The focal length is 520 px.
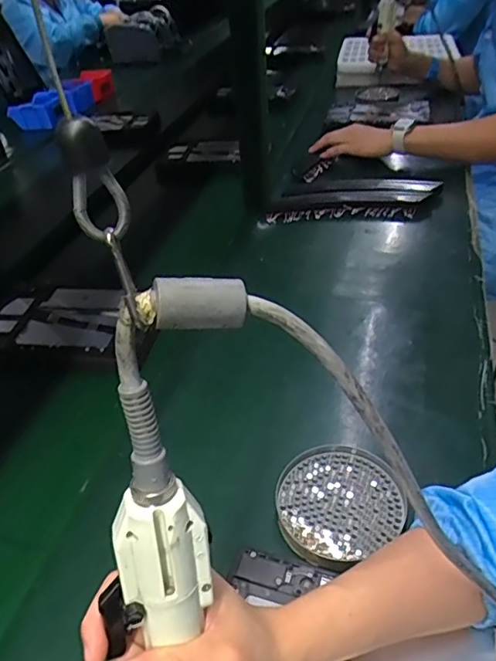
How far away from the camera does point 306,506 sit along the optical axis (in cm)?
47.3

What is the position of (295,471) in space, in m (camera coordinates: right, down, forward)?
(0.046, 0.137, 0.502)

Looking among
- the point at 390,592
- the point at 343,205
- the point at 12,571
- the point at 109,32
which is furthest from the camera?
the point at 109,32

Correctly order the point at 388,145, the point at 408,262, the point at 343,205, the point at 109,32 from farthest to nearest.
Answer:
the point at 109,32
the point at 388,145
the point at 343,205
the point at 408,262

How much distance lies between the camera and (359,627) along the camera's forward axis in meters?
0.32

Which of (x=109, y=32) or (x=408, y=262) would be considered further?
(x=109, y=32)

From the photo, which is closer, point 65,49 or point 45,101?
point 45,101

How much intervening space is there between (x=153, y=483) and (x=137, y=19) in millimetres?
2127

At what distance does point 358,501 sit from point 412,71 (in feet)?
4.43

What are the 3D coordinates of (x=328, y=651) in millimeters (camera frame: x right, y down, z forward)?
(49, 193, 311)

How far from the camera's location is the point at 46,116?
1390mm

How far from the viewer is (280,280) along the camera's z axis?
0.78 m

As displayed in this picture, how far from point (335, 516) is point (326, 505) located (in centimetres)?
1.3

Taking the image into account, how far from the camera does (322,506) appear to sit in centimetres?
47.3

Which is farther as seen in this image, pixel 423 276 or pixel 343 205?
pixel 343 205

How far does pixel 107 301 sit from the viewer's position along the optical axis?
28.92 inches

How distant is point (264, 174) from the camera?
0.94 metres

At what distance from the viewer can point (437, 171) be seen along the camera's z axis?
1.02 m

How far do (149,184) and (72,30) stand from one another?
1229 mm

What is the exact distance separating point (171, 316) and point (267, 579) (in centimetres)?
29.8

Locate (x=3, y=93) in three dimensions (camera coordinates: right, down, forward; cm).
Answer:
(-75.6, -73.5, 160.1)

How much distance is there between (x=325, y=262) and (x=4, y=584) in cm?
59.8

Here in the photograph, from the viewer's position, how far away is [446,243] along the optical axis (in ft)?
2.63
